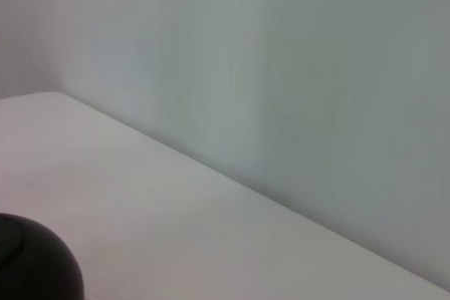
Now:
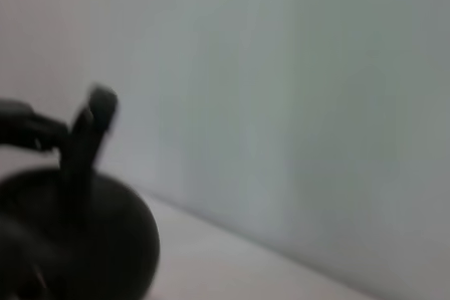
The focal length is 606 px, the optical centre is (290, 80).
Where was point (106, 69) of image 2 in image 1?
out of view
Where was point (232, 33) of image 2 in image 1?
out of view
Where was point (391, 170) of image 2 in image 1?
[360, 105]
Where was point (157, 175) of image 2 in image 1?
[120, 94]
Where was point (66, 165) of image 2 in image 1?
moved
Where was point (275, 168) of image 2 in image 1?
[241, 95]
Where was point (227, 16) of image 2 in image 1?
out of view
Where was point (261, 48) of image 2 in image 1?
out of view
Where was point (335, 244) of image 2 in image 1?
[299, 176]
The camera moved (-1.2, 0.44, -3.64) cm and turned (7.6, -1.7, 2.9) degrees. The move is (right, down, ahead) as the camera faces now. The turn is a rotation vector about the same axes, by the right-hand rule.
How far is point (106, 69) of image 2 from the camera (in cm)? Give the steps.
Match in image 1: out of view, so can't triangulate
Depth: about 80.7 cm
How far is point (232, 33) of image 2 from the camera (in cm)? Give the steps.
Match in image 1: out of view, so can't triangulate
Depth: about 61.5 cm
